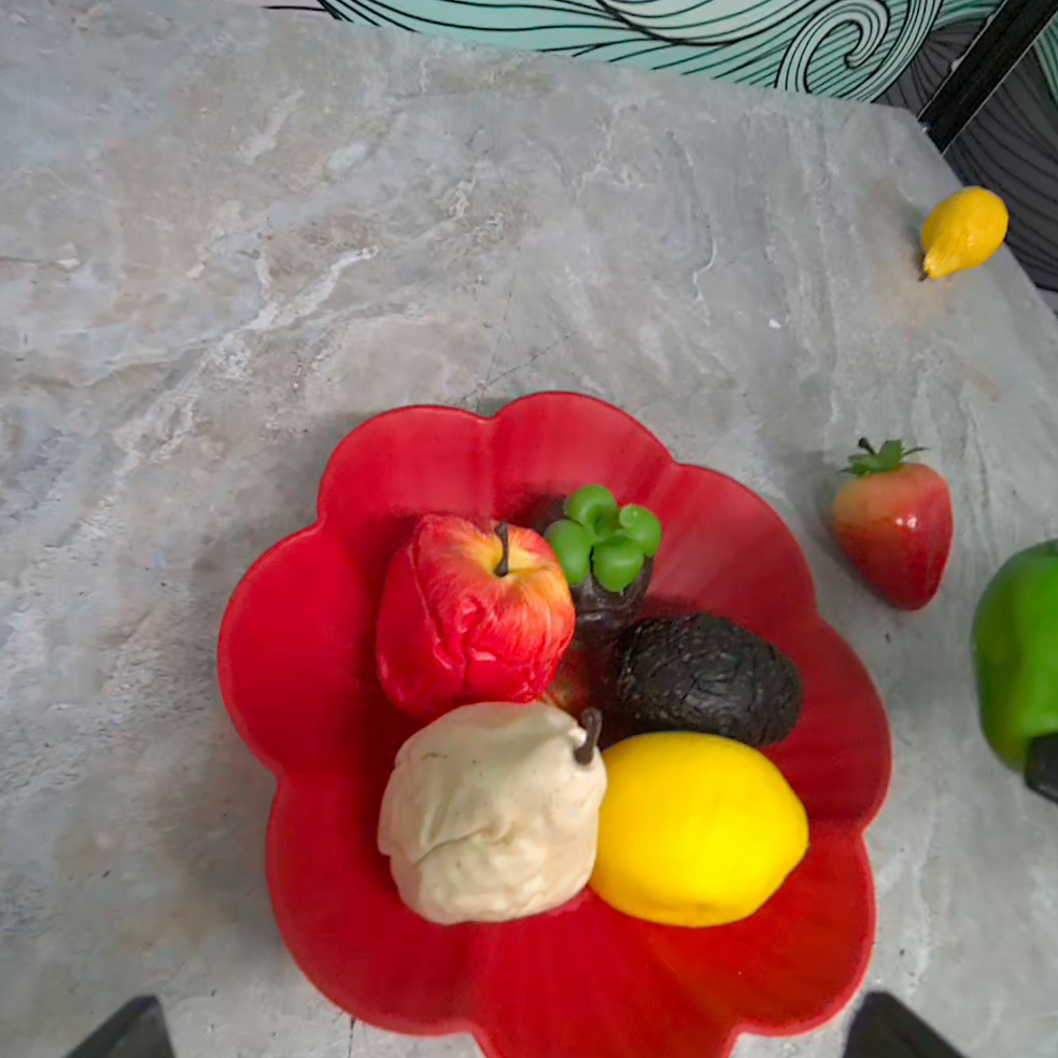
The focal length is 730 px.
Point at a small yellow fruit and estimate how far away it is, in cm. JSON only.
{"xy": [971, 221], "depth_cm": 54.0}
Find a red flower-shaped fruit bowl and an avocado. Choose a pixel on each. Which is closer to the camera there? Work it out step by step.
Red flower-shaped fruit bowl: pixel (605, 1005), depth ≈ 24.4 cm
Avocado: pixel (699, 674), depth ≈ 27.5 cm
Compare the depths: 24.4 < 27.5
Closer: red flower-shaped fruit bowl
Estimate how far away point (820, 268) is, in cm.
52.9
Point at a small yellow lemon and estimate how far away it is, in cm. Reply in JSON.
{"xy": [706, 830], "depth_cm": 24.0}
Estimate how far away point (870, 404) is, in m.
0.477
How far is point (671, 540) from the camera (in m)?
0.338
